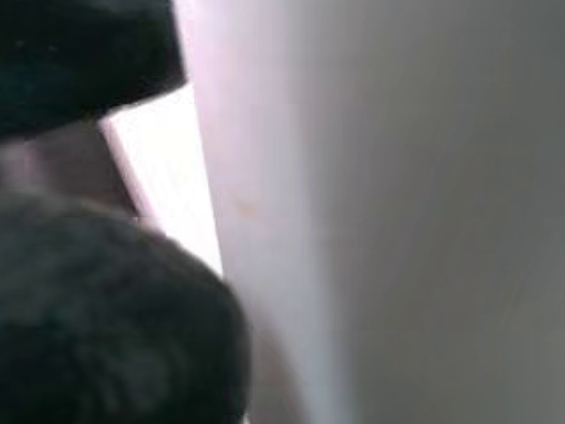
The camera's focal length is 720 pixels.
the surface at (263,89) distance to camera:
6 centimeters
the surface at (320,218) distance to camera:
6 centimeters
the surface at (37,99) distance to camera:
8 centimeters
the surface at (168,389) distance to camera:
7 centimeters
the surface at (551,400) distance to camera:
7 centimeters
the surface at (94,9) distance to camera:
7 centimeters
